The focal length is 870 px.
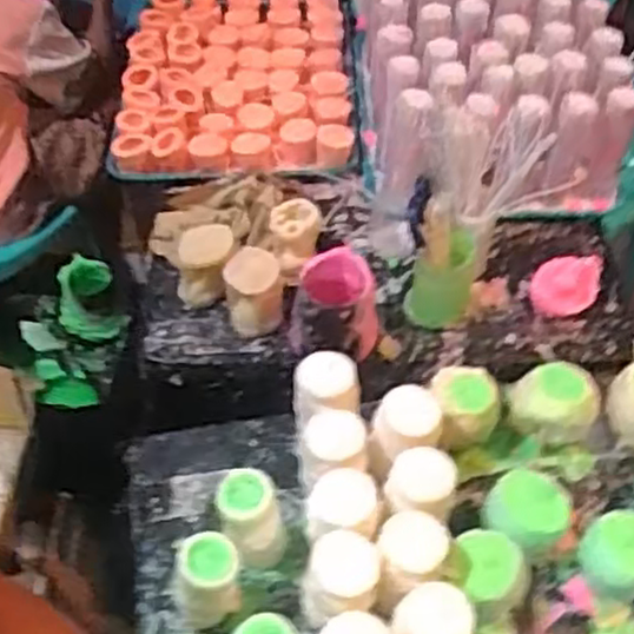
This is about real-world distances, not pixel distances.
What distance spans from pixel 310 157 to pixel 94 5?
2.751ft

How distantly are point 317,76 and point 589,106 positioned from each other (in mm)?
386

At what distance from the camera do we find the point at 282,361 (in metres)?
1.000

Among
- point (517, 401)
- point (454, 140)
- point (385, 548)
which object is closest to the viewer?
point (385, 548)

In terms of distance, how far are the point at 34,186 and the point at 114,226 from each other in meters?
0.171

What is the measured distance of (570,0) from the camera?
4.036 feet

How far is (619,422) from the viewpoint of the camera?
885mm

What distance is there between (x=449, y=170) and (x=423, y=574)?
484 millimetres

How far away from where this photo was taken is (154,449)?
0.935 meters

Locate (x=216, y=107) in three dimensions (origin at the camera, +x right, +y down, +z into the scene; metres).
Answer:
(-0.139, -0.287, 1.213)

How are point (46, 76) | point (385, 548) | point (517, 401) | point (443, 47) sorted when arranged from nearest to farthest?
point (385, 548) < point (517, 401) < point (443, 47) < point (46, 76)

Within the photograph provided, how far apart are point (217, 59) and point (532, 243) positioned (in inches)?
20.74

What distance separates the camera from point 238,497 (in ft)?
2.489

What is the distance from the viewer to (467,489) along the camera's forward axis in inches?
34.50

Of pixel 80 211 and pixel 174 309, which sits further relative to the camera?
pixel 80 211

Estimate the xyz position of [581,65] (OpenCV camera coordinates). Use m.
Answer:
(0.330, -0.313, 1.100)

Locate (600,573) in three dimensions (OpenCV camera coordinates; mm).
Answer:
(254, 230, 775)

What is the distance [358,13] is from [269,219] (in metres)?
0.566

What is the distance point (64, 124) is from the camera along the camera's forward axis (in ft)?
5.010

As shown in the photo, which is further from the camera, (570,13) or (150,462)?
(570,13)

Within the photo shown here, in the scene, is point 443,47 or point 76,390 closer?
point 443,47

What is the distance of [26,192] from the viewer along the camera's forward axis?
4.957 ft

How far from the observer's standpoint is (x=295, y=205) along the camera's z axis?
103.7 cm
